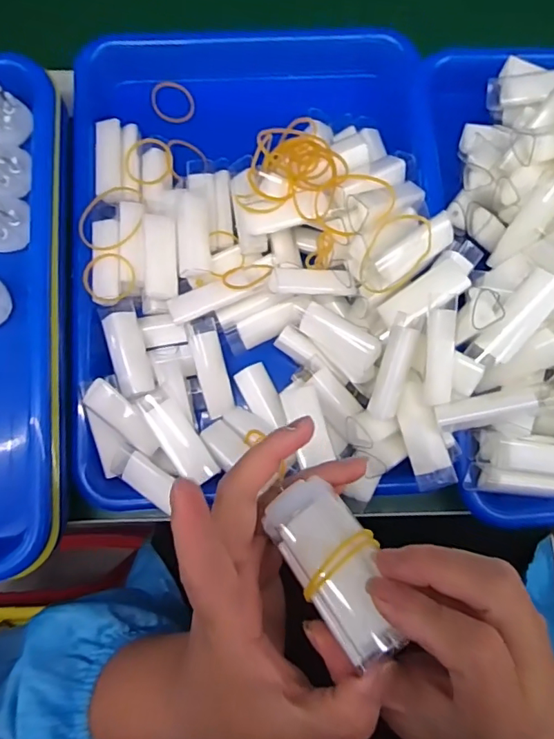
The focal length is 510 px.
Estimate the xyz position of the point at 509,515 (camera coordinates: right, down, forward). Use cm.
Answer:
(14.6, 9.2, 31.7)

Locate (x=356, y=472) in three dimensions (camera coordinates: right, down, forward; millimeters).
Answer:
(39, 51, 249)

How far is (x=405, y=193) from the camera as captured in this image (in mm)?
341

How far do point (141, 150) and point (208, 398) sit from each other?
0.612 ft

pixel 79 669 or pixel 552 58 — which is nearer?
pixel 79 669

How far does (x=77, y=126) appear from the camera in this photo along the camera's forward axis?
0.356 meters

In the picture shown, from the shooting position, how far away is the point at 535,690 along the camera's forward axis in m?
0.181

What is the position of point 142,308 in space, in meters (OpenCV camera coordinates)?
(-0.094, -0.043, 0.355)

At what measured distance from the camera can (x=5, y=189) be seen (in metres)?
0.333

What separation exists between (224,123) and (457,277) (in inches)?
8.40

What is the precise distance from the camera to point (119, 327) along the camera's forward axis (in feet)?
1.075

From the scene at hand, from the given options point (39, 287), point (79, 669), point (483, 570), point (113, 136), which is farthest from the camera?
point (113, 136)

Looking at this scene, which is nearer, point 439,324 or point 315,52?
point 439,324

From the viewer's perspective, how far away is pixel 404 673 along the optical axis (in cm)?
21.7

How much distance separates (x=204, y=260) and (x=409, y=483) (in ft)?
0.641

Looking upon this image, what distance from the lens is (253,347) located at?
0.354m

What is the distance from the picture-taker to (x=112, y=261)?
1.106ft

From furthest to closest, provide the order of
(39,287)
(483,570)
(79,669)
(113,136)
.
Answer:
(113,136) > (39,287) > (79,669) > (483,570)

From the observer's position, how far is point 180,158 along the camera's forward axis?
1.224ft

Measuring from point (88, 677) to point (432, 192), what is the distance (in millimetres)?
363

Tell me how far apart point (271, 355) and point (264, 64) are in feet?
0.754

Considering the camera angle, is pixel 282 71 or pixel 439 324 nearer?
pixel 439 324

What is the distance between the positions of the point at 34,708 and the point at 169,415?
0.538 feet
